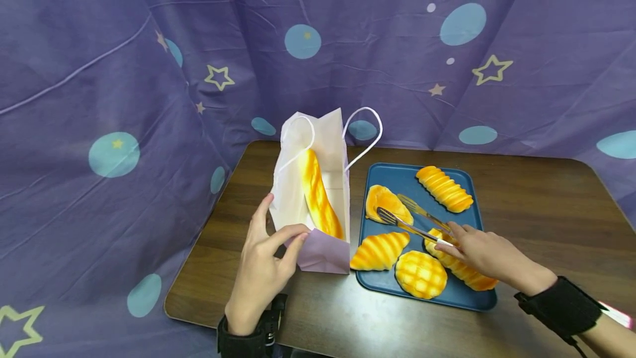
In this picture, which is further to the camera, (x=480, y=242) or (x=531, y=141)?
(x=531, y=141)

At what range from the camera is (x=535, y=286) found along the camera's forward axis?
0.326 meters

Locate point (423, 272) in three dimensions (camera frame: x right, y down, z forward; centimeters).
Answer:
(22.1, 20.6, 46.5)

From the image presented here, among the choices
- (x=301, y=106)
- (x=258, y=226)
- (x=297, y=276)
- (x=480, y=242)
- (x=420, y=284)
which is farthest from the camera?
(x=301, y=106)

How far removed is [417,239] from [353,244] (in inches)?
5.75

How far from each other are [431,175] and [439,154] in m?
0.156

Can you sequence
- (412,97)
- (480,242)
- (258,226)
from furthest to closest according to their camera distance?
(412,97)
(480,242)
(258,226)

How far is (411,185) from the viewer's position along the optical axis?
637mm

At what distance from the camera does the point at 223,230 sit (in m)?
0.629

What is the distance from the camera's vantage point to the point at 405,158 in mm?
713

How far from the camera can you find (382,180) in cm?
65.3

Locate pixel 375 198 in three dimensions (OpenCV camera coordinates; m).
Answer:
(0.158, 0.054, 0.593)

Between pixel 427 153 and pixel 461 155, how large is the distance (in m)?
0.097

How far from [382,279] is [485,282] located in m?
0.187

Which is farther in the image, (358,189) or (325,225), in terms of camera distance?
(358,189)

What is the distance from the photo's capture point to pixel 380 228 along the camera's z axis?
22.61 inches

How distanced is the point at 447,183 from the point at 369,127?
262 millimetres

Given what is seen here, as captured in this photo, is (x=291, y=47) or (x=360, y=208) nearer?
(x=291, y=47)

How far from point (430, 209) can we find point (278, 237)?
0.447 meters

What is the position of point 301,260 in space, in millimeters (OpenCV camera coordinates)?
(-24, 177, 460)

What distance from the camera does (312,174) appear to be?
59.6cm

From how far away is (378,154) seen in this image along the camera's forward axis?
745 millimetres

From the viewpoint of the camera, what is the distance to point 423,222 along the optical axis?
0.554 meters
